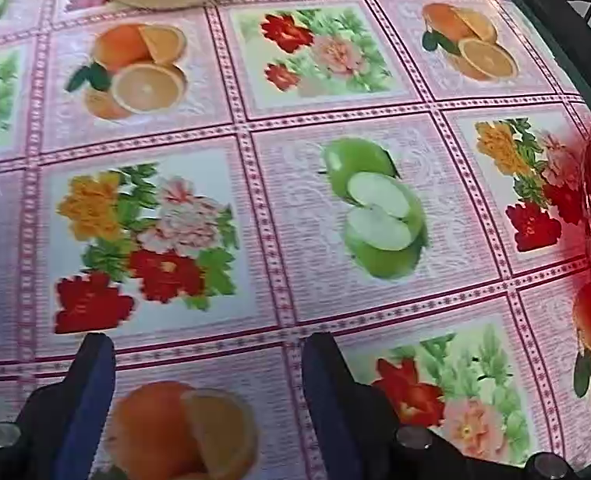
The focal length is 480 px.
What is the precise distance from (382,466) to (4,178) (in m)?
0.252

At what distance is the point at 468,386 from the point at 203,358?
127 millimetres

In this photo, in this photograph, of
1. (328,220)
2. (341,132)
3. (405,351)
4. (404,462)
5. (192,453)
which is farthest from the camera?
(341,132)

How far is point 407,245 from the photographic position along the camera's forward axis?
0.244 metres

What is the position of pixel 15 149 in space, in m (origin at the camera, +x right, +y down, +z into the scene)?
(-0.163, -0.054, 0.245)

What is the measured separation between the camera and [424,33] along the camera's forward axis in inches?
12.83

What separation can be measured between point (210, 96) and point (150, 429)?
0.190 m

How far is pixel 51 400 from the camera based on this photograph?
8.2 cm

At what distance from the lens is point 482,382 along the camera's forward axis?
215 millimetres

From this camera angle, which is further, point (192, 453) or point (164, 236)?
point (164, 236)

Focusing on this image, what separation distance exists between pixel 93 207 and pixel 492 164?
0.233m

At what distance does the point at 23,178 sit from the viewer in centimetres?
23.7

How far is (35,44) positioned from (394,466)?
0.339 metres

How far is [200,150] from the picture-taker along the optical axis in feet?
0.844

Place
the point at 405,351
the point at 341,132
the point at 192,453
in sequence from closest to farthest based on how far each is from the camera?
1. the point at 192,453
2. the point at 405,351
3. the point at 341,132

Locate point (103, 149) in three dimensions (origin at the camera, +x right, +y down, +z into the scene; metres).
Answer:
(-0.107, -0.051, 0.251)

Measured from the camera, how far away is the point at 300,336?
21.7 centimetres

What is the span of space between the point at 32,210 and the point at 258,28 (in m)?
0.193

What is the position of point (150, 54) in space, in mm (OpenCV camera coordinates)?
(-92, -122, 287)

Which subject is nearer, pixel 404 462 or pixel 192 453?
pixel 404 462

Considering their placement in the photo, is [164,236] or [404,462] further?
[164,236]

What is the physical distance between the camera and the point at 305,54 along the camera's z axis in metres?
0.301

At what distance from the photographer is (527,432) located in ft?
0.673
